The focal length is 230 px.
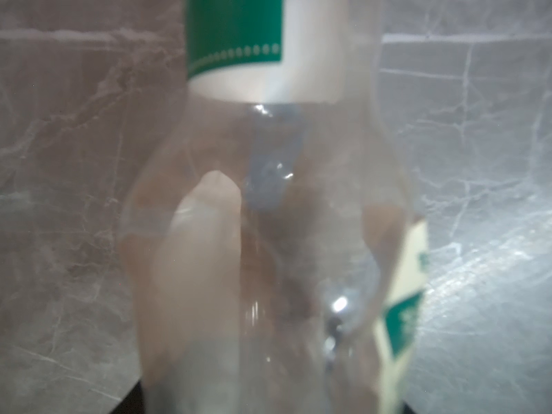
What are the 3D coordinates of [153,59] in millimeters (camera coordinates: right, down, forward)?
(-55, -61, 99)

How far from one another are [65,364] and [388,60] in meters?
0.257

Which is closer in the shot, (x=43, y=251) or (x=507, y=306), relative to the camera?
(x=507, y=306)

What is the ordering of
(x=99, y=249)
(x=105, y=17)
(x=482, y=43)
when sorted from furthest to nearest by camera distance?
(x=99, y=249) > (x=105, y=17) > (x=482, y=43)

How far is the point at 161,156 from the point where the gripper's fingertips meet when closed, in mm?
88

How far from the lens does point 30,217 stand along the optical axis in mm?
135

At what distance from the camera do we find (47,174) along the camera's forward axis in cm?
12.5

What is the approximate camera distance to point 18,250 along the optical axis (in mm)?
143

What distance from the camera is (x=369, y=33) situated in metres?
0.083

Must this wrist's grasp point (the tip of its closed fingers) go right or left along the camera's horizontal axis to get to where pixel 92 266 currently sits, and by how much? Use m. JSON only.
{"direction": "left", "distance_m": 0.103}

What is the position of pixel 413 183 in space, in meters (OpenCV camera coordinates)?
(0.052, -0.008, 0.091)

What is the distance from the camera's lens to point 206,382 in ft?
0.238

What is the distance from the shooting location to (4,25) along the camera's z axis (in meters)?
0.109

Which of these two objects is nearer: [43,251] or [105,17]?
[105,17]

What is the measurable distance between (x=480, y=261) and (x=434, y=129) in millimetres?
50

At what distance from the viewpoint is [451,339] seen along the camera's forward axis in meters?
0.102

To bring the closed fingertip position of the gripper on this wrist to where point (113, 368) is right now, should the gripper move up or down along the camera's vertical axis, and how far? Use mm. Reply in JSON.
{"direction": "down", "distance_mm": 51}

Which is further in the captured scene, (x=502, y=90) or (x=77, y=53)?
(x=77, y=53)

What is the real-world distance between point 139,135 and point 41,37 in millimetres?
69

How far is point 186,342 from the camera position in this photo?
3.45 inches

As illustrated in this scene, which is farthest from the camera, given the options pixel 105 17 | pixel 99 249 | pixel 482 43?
pixel 99 249

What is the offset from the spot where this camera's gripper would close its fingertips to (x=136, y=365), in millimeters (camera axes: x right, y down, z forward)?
(-83, 46, 50)

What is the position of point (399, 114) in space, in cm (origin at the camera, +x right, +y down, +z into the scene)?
(4.4, -3.2, 8.7)

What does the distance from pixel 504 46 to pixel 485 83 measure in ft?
0.034

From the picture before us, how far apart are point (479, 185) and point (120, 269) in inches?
6.80

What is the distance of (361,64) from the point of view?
85 mm

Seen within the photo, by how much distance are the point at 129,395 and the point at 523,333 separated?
138mm
